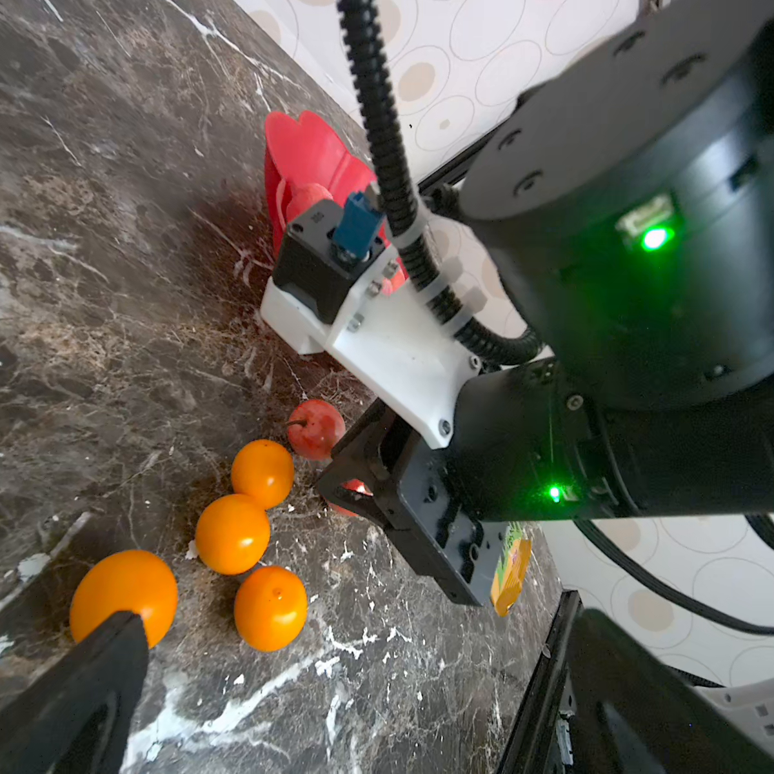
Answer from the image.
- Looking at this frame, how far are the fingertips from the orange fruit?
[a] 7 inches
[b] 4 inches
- b
